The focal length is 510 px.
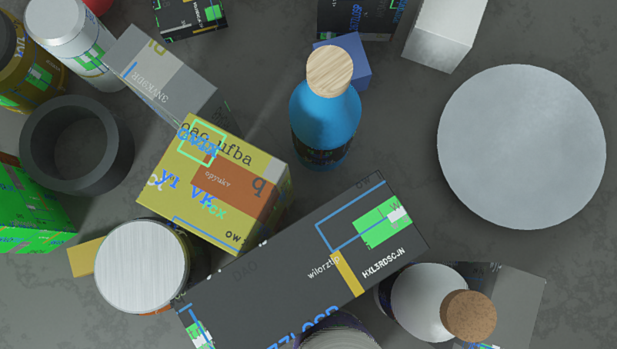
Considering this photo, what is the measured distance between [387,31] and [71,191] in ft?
1.190

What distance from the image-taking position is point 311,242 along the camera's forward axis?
1.135 ft

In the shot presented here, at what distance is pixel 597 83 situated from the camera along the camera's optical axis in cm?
56.6

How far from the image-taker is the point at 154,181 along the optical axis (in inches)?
13.47

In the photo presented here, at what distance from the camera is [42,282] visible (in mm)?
532

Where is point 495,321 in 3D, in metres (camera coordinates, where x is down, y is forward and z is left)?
(0.088, 0.302, -0.111)

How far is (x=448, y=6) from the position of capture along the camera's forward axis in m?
0.499

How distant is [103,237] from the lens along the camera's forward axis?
521 mm

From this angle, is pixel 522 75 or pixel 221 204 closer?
pixel 221 204

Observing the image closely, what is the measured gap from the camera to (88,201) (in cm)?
54.5

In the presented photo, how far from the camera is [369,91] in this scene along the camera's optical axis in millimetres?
565

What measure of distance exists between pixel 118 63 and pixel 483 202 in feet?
1.228

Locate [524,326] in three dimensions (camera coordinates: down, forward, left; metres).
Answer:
(0.110, 0.366, -0.156)

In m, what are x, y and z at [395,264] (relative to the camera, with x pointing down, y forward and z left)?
(0.061, 0.343, -0.058)

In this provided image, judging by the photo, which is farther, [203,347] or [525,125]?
[525,125]

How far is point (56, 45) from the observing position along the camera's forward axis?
43.6 cm

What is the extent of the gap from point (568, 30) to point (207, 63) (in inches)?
16.13

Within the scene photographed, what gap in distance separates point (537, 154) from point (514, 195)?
5.3cm

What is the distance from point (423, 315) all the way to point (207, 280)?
15.3 centimetres

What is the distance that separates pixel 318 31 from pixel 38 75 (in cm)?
28.7
